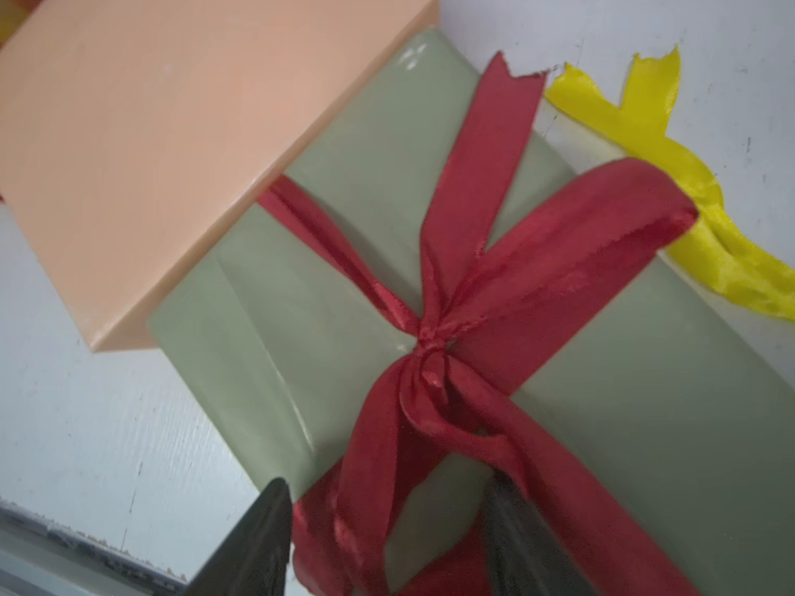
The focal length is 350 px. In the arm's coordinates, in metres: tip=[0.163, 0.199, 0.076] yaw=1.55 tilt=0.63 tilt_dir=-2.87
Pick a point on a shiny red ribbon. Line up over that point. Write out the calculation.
Shiny red ribbon: pixel (513, 296)
Spot straight below the gripper: (380, 494)
Offset right in the image ≈ 0.037 m
Offset up in the image ≈ 0.050 m
Image right, in the arm's axes = (cos(yaw), sin(yaw)) = (cos(1.55), sin(1.55)) = (0.021, 1.000)
Image up, in the arm's axes = (-sin(yaw), cos(yaw)) = (-1.000, 0.021)
Move = offset right * image right + offset up * image up = 0.037 * (0.021, 1.000) + 0.050 * (-1.000, 0.021) = (-0.049, 0.038) m
Goal = tip + move = (0.163, 0.199) + (-0.049, 0.038) = (0.114, 0.237) m
Length of the move = sqrt((-0.049)^2 + 0.038^2) = 0.062 m
Lined up to begin with (within 0.02 m)? 0.062 >= 0.02, so no
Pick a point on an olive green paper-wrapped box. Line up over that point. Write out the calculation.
Olive green paper-wrapped box: pixel (710, 450)
Spot straight below the gripper: (380, 494)
Offset right in the image ≈ 0.082 m
Offset up in the image ≈ 0.014 m
Image right, in the arm's axes = (cos(yaw), sin(yaw)) = (cos(1.55), sin(1.55)) = (0.021, 1.000)
Image up, in the arm's axes = (-sin(yaw), cos(yaw)) = (-1.000, 0.021)
Move = offset right * image right + offset up * image up = 0.082 * (0.021, 1.000) + 0.014 * (-1.000, 0.021) = (-0.012, 0.082) m
Goal = tip + move = (0.163, 0.199) + (-0.012, 0.082) = (0.151, 0.281) m
Length of the move = sqrt((-0.012)^2 + 0.082^2) = 0.083 m
Lined up to begin with (within 0.02 m)? 0.083 >= 0.02, so no
